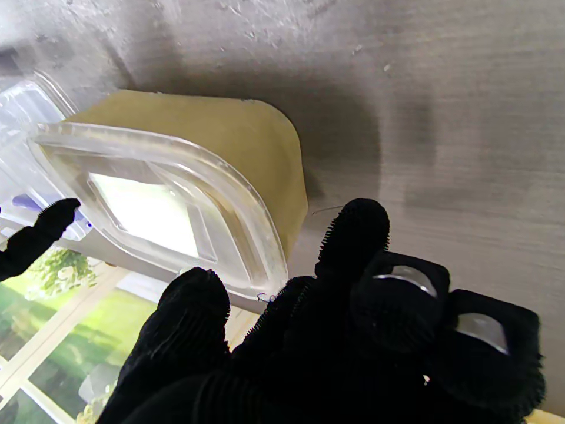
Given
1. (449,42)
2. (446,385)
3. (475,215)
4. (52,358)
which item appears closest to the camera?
(446,385)

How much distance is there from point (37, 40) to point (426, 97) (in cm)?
24.2

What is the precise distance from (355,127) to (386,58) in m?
0.035

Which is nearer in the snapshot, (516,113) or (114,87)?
(516,113)

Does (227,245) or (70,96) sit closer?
(227,245)

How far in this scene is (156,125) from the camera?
0.159m

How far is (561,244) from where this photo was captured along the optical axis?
0.151 metres

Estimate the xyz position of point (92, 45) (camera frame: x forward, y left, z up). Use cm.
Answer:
(19.2, 11.3, 9.9)

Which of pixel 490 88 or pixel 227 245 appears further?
pixel 227 245

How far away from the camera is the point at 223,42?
6.02 inches

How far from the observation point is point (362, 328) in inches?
3.37

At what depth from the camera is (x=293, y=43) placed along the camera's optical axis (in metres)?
0.139

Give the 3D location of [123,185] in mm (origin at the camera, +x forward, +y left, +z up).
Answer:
(184, 92, 15)

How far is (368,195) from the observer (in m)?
0.183

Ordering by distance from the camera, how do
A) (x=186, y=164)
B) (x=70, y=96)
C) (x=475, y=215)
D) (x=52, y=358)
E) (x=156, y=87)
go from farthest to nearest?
(x=52, y=358) > (x=70, y=96) > (x=156, y=87) > (x=475, y=215) > (x=186, y=164)

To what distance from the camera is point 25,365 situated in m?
0.459

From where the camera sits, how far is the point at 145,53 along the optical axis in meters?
0.179

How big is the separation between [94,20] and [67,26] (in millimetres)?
27

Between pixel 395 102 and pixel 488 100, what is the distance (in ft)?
0.110

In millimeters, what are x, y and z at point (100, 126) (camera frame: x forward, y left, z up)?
(155, 88, 41)

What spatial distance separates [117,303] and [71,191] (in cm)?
34.4

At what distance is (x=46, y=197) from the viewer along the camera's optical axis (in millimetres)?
253

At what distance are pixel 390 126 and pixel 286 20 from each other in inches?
2.47
